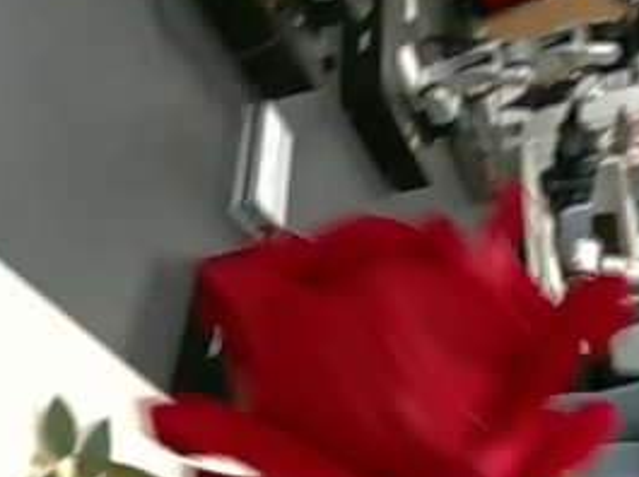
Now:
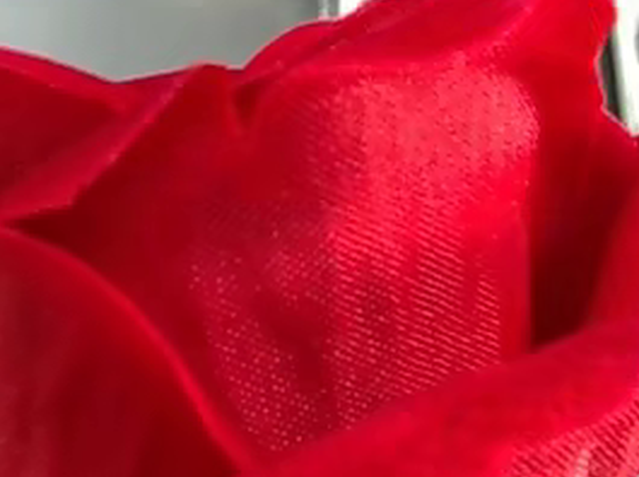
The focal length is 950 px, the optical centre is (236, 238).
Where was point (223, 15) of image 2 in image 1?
[144, 122]
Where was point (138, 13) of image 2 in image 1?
[60, 108]
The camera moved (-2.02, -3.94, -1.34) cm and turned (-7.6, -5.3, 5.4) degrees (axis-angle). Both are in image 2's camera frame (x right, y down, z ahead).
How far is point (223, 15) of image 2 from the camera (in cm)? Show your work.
Same point in image 1: (144, 122)
Lens distortion: small
Without the rotation = (144, 122) rotated by (7.6, 5.3, -5.4) degrees = (214, -2)
Disparity in y = -2 - 15 = -17 px
Pixels from centre = -2 - 238 = -240 px
Depth = (focal length * move down - pixels from centre * move ahead) / disparity = (950 * (-3.94) - (-240) * (-1.34)) / (-17) = (-3743 - 321.6) / (-17) = -4064.6 / (-17) = 239.1 cm
